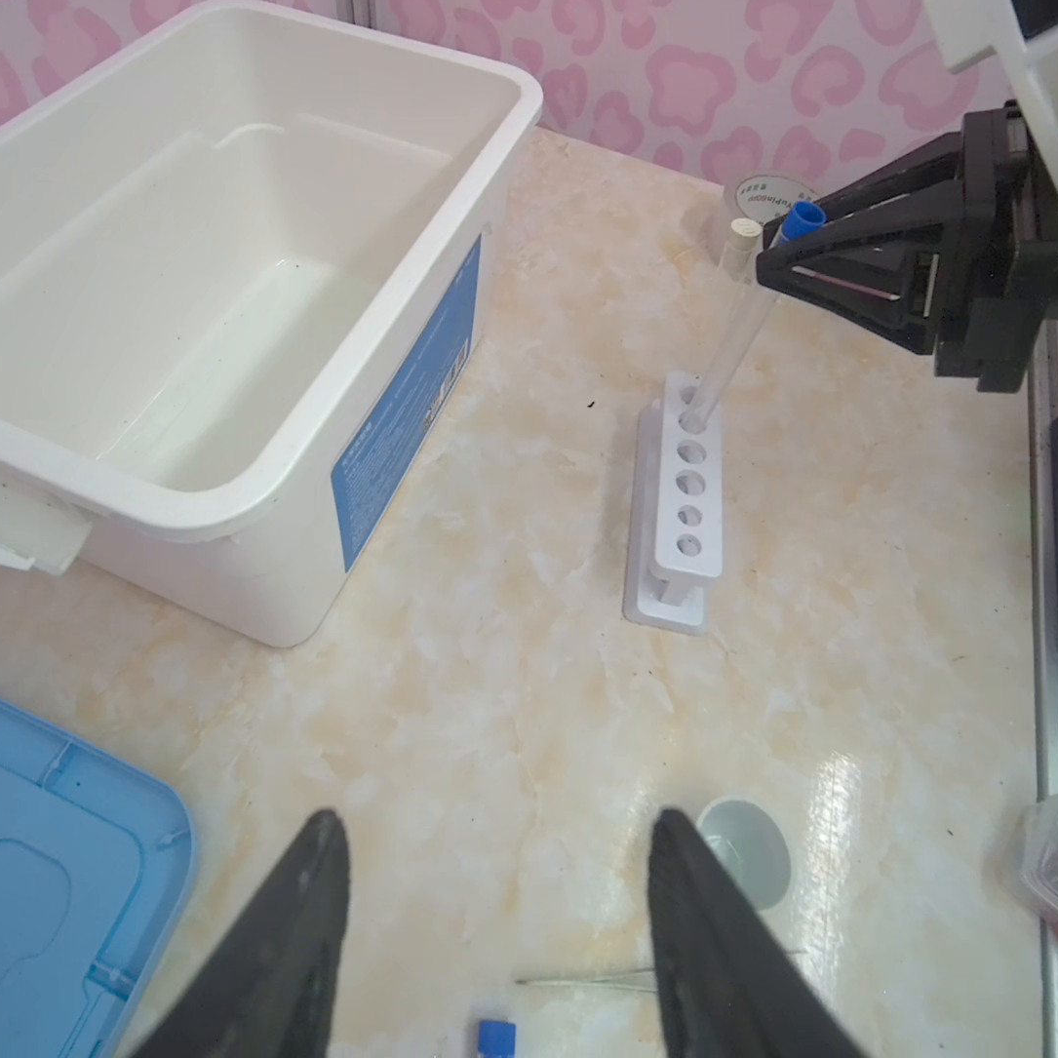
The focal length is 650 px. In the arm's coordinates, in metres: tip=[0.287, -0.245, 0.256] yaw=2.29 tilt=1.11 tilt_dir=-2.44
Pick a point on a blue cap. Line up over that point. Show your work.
Blue cap: at (805, 218)
Going straight down, the gripper lands at: (464, 953)
Offset right in the picture ≈ 0.147 m
Offset up in the picture ≈ 0.244 m
Picture right, in the arm's axes = (cos(yaw), sin(yaw)) = (cos(2.29), sin(2.29)) = (-0.659, 0.752)
Picture up, in the arm's axes = (-sin(yaw), cos(yaw)) = (-0.752, -0.659)
Move = offset right × picture right + offset up × picture up = 0.147 × (-0.659, 0.752) + 0.244 × (-0.752, -0.659) = (-0.280, -0.050) m
Goal = tip + move = (0.287, -0.245) + (-0.280, -0.050) = (0.007, -0.295) m
Distance to move = √((-0.280)² + (-0.050)²) = 0.284 m
Lined up already (within 0.02 m)? 0.284 ≥ 0.02, so no
